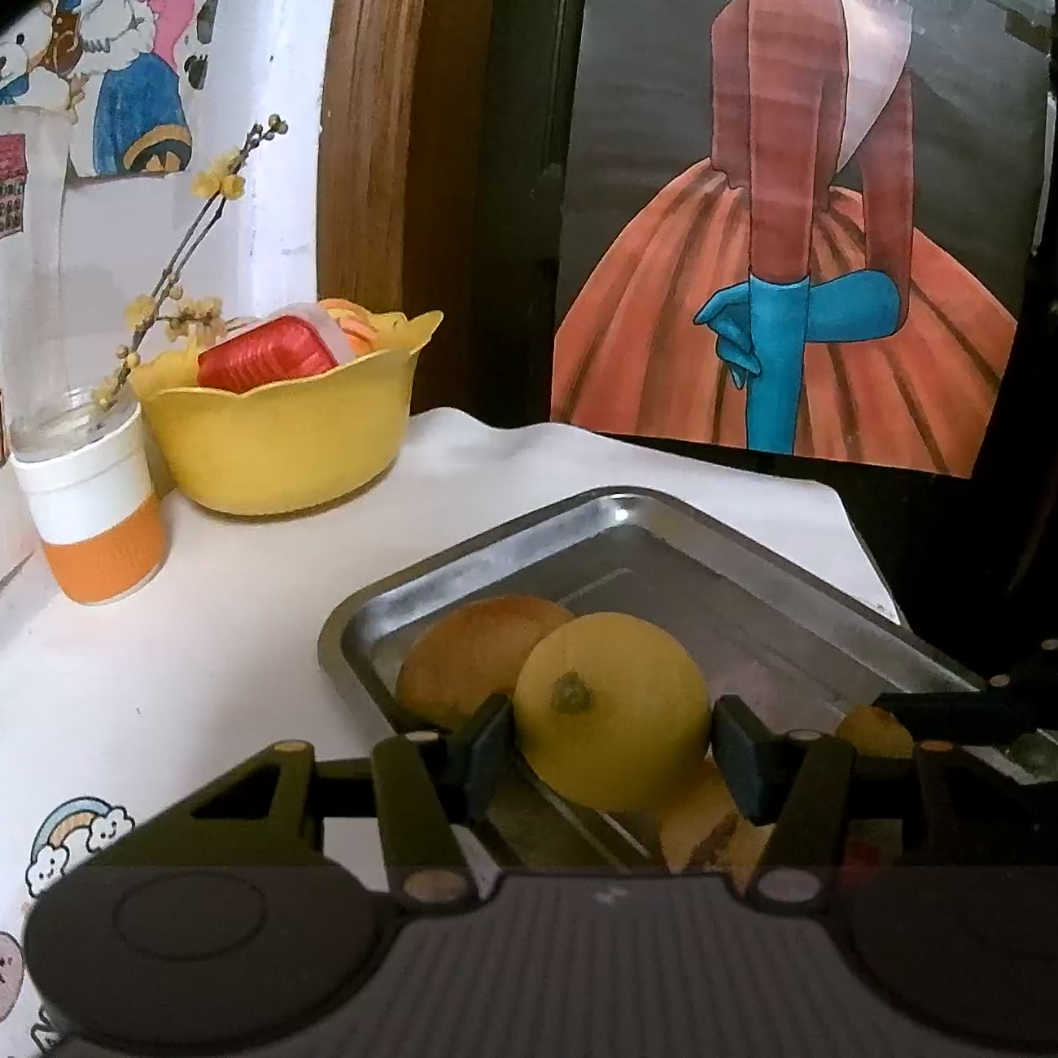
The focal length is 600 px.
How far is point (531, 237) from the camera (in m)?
0.59
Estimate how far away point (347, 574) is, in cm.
29.3
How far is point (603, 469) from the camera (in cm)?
42.6
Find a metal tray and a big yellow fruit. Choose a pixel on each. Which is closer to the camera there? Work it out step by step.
Metal tray: pixel (776, 637), depth ≈ 26.5 cm
Big yellow fruit: pixel (614, 710), depth ≈ 14.2 cm
Depths: 14.2 < 26.5
Closer to the camera: big yellow fruit
